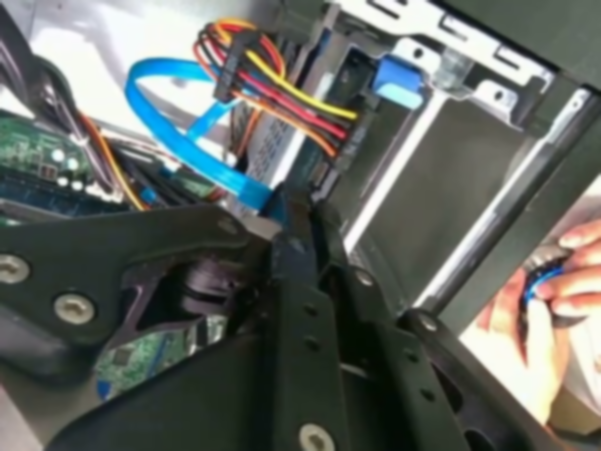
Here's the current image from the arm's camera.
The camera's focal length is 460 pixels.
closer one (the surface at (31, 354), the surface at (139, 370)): surface at (31, 354)
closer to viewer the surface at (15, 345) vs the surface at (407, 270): surface at (15, 345)
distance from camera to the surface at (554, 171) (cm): 17.0
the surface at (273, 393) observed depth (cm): 6.6
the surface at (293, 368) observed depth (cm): 7.2
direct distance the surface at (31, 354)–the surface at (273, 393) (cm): 3.5
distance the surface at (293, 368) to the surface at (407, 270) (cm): 18.6
